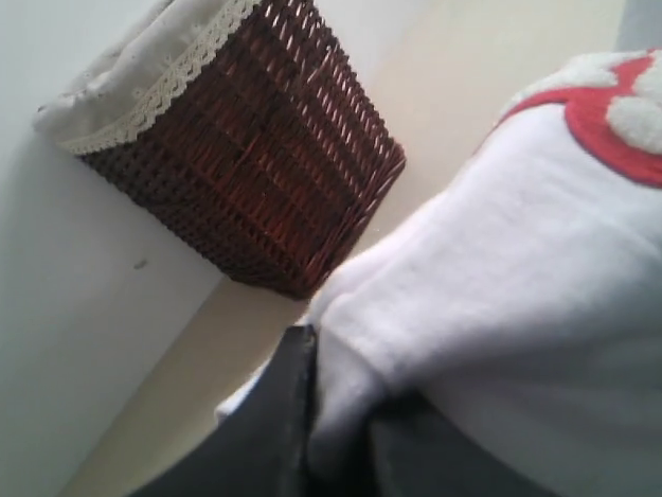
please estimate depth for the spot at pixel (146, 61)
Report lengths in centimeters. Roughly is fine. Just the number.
48
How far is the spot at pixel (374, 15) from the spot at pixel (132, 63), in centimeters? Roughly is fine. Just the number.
64
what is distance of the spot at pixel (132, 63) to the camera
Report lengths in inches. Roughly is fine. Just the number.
19
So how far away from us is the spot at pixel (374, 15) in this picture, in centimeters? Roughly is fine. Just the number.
99
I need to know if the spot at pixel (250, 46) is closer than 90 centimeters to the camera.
Yes.
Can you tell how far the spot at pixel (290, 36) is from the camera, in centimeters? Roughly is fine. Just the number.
59
